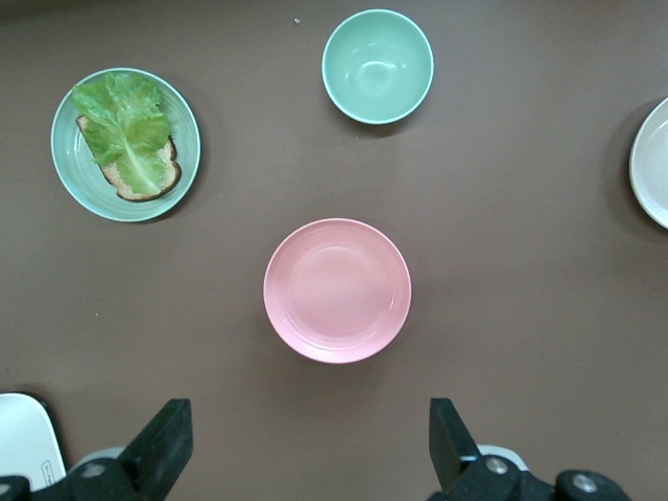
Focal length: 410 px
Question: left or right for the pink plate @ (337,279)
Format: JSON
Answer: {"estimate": "right"}

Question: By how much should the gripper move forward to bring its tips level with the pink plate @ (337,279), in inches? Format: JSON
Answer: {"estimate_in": 15.8}

